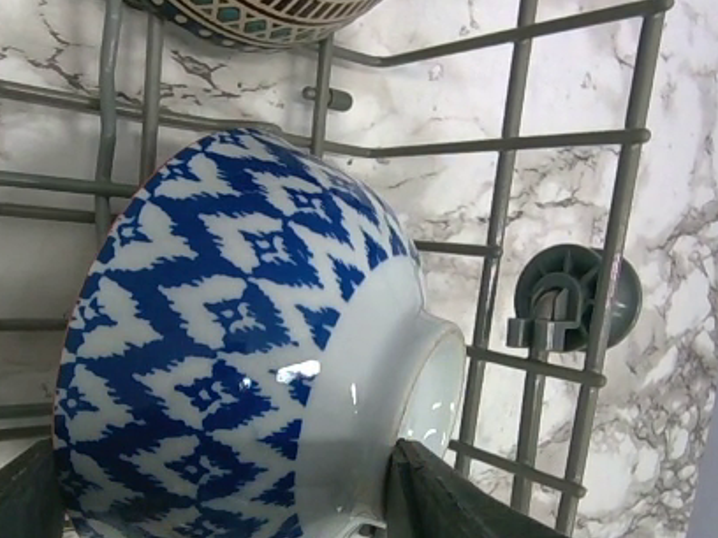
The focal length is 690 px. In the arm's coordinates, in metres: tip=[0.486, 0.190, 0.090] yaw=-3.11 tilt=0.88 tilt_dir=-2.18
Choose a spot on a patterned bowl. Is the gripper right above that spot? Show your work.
Patterned bowl: at (252, 354)
Going straight down, the gripper lands at: (237, 457)
Offset right in the image ≈ -0.008 m, after correcting for the viewing angle (in raw pixels, the point is right of the landing spot)
Offset up in the image ≈ 0.026 m
Image right, in the arm's axes = (cos(yaw), sin(yaw)) = (cos(-3.11), sin(-3.11)) = (-1.000, -0.032)
Image up, in the arm's axes = (-sin(yaw), cos(yaw)) = (0.032, -1.000)
Move = offset right × image right + offset up × image up = -0.008 × (-1.000, -0.032) + 0.026 × (0.032, -1.000) = (0.009, -0.026) m
New position = tip + move = (0.486, 0.190) + (0.009, -0.026) = (0.495, 0.164) m
Length of the move = √(0.009² + (-0.026)²) = 0.028 m
Lined up (within 0.02 m)? 0.028 ≥ 0.02, so no
